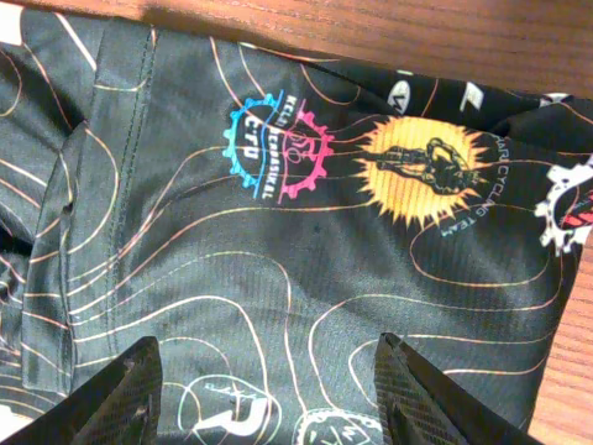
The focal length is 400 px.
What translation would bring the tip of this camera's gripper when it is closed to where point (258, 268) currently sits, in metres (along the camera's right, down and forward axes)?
(-0.006, -0.018, 0.048)

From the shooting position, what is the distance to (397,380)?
82 millimetres

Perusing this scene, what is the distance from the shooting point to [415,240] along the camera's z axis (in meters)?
0.130

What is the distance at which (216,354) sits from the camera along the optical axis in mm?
162

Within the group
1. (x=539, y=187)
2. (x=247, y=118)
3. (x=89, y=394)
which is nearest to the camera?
(x=89, y=394)

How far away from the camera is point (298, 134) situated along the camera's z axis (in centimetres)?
14.0

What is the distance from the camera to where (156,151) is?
14.4cm

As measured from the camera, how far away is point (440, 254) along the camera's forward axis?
0.130 m

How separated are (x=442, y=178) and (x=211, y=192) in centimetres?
7.7

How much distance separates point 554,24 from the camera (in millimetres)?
147

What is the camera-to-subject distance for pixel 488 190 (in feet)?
0.406

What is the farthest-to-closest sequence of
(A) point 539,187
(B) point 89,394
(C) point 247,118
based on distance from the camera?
(C) point 247,118, (A) point 539,187, (B) point 89,394

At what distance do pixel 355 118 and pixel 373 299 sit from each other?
0.061m

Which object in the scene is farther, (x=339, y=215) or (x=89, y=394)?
(x=339, y=215)

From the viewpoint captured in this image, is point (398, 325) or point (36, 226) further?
point (36, 226)

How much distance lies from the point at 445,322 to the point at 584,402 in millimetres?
92

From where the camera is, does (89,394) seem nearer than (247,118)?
Yes

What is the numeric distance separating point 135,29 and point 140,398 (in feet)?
0.403

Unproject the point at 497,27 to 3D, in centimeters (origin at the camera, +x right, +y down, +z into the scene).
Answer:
(7.2, -7.0, 14.8)

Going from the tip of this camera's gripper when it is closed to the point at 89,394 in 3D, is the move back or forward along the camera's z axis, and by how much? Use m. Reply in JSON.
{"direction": "back", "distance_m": 0.031}

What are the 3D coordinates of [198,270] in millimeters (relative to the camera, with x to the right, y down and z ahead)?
(-36, 18, 146)

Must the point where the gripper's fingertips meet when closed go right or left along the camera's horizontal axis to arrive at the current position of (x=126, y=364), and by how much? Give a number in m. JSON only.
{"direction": "left", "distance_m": 0.025}

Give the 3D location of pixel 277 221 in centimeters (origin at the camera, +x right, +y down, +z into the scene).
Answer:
(-0.7, 0.0, 14.0)

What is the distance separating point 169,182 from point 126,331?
64 millimetres

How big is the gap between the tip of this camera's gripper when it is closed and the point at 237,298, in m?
0.056

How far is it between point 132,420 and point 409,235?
94mm

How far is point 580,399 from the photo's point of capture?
17.4 cm
